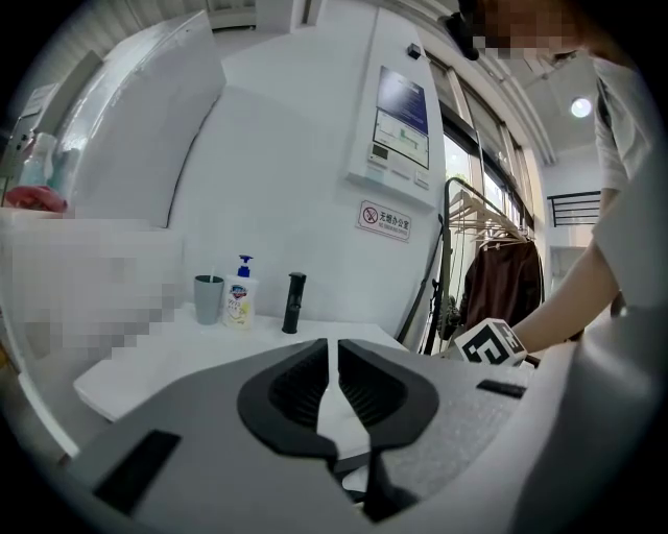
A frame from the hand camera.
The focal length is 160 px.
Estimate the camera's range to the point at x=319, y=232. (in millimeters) 548 mm
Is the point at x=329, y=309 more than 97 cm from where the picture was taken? No
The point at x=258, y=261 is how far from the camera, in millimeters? 499 mm
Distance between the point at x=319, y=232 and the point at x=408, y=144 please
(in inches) 22.8 in
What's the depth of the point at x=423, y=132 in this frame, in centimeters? 59.4 cm
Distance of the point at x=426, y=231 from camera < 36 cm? No
